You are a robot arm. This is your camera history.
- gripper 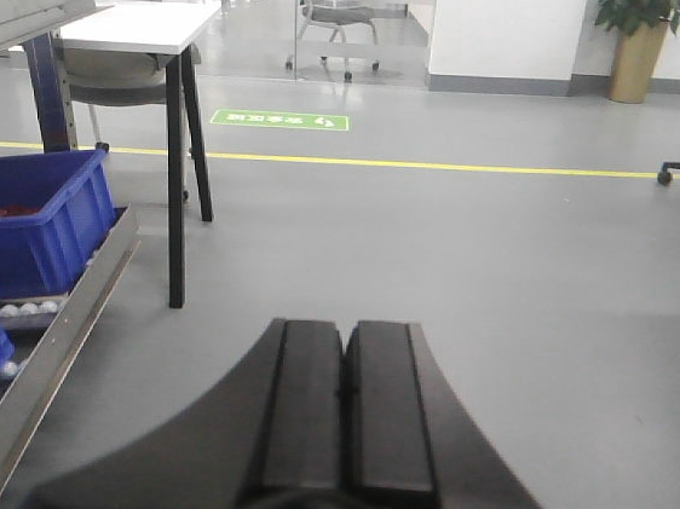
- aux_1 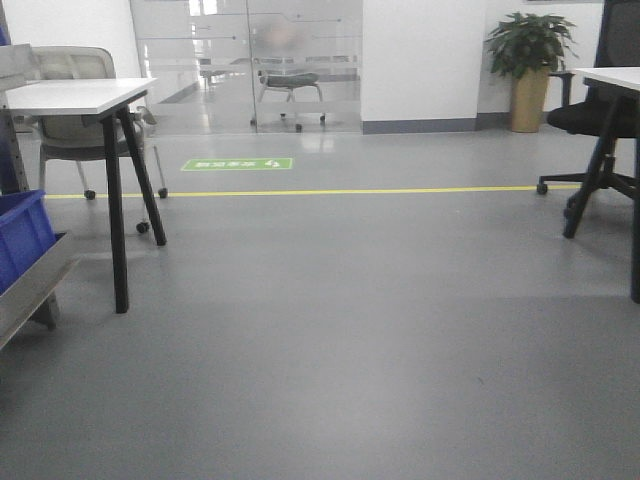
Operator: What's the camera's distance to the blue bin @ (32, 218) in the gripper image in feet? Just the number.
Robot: 3.4
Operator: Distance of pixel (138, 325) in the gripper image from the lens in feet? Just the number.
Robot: 5.4
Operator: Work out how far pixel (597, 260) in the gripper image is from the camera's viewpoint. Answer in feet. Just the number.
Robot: 6.9
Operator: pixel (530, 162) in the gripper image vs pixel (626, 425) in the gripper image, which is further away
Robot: pixel (530, 162) in the gripper image
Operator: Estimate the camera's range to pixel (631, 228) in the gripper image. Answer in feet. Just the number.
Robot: 7.7
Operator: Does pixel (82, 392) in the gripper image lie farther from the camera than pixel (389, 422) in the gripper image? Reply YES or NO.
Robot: YES
